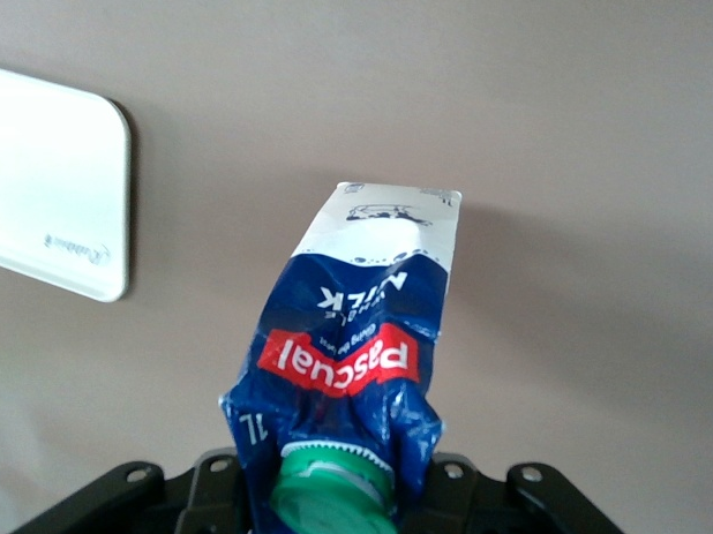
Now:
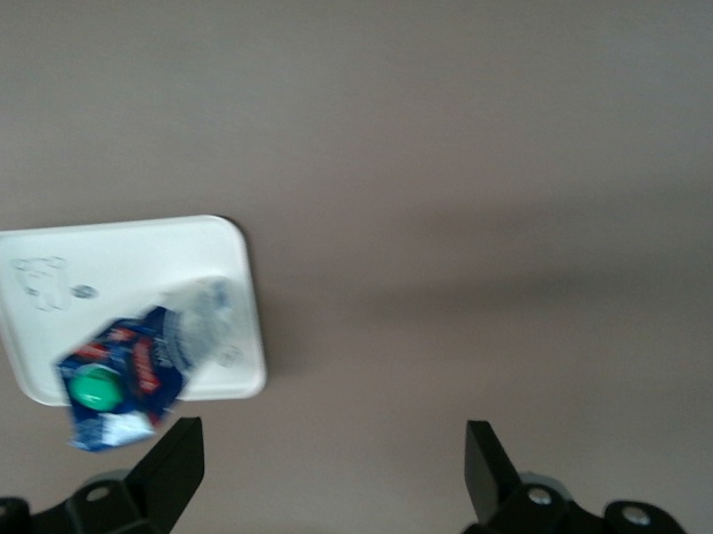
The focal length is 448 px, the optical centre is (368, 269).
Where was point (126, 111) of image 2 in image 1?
out of view
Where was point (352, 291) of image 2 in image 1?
[227, 232]
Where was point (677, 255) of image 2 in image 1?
[598, 330]
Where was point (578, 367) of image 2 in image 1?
[444, 408]
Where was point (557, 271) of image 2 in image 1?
[451, 295]
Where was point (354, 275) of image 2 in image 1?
[233, 216]
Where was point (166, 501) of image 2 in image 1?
on the gripper
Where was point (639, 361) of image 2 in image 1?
[514, 430]
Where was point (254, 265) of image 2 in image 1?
[136, 168]
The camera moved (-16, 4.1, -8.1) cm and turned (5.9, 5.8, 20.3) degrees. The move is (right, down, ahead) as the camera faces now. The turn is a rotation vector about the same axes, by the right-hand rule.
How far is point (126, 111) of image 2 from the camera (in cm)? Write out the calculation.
Match in image 1: out of view, so can't triangulate
Estimated depth ≈ 46.2 cm
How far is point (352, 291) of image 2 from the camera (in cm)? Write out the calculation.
Match in image 1: (227, 232)
Lens distortion: small
Corrected for the turn = (227, 232) rotated by (-5.9, -5.8, -20.3) degrees = (180, 338)
Parallax in x = 180 − 352 = -172 px
Pixels from centre = 180 − 368 = -188 px
Depth = (focal length × move right − pixels from centre × move ahead) ÷ parallax = (448 × (-16) − (-188) × (-8.1)) ÷ (-172) = (-7168 − 1522.8) ÷ (-172) = -8690.8 ÷ (-172) = 50.5 cm
